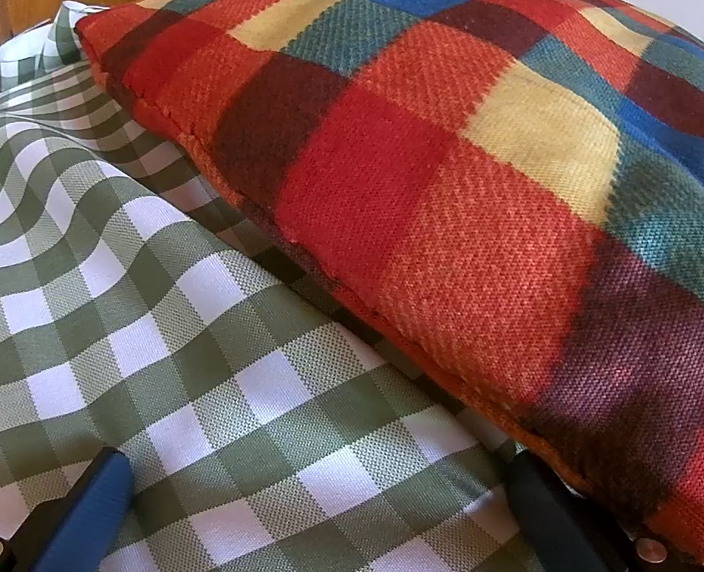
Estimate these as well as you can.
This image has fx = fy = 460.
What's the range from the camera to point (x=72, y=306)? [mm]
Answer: That's 130 millimeters.
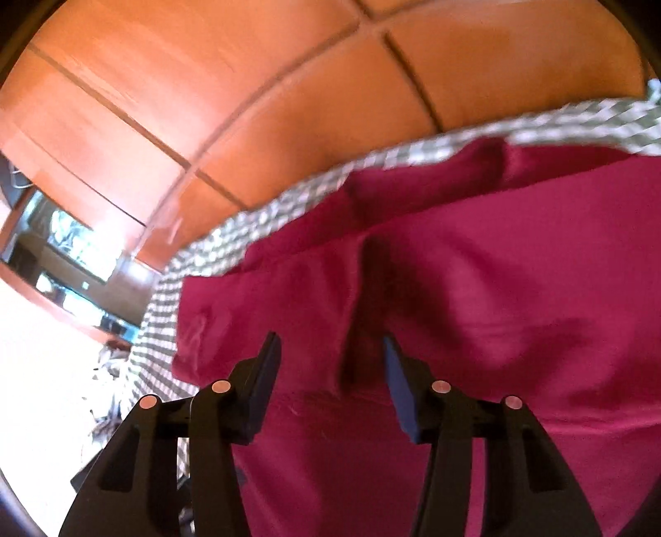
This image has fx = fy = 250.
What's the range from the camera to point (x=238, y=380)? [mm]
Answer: That's 84 millimeters.
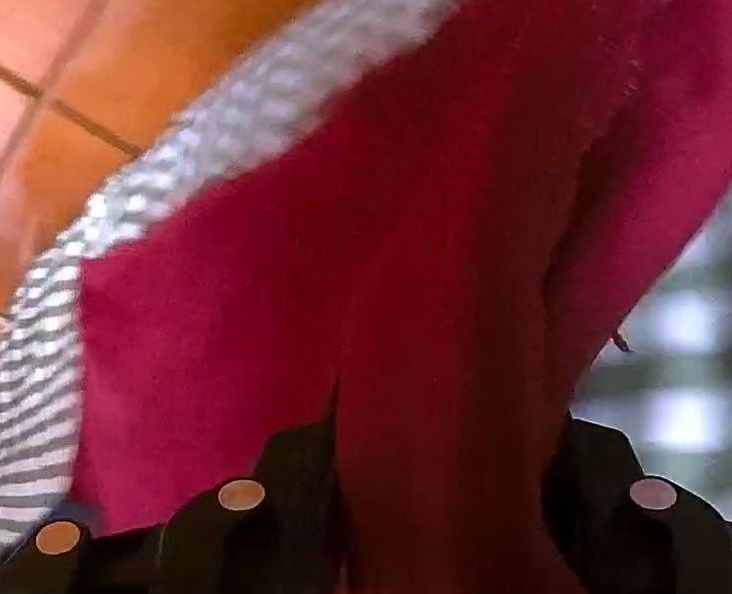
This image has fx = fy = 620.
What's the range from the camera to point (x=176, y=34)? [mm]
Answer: That's 571 millimeters.
